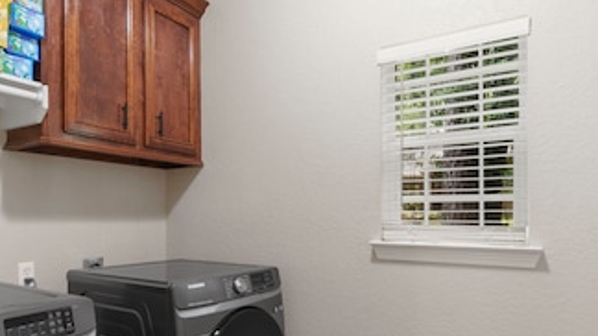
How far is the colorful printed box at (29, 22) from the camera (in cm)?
154.0
